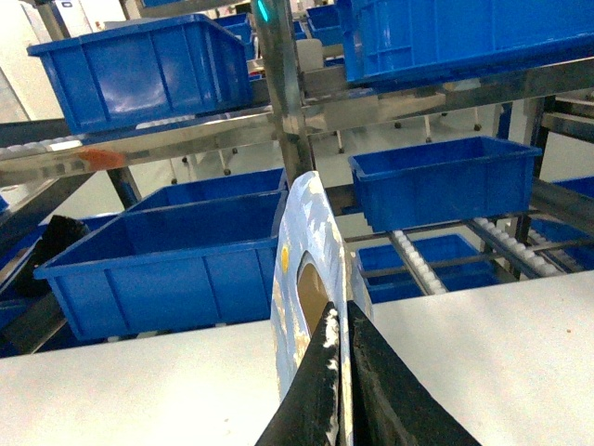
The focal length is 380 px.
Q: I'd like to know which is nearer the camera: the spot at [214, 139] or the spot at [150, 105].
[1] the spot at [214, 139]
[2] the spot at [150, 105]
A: [1]
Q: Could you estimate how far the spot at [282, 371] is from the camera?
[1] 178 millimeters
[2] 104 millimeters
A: [1]
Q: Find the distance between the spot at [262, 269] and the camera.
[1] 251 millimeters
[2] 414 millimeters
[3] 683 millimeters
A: [3]
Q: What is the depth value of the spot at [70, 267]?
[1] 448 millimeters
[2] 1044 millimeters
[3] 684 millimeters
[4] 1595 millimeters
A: [3]
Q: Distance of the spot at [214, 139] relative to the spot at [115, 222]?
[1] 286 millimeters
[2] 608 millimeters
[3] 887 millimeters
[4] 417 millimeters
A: [2]
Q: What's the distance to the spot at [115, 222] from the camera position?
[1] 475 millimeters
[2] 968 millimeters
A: [2]
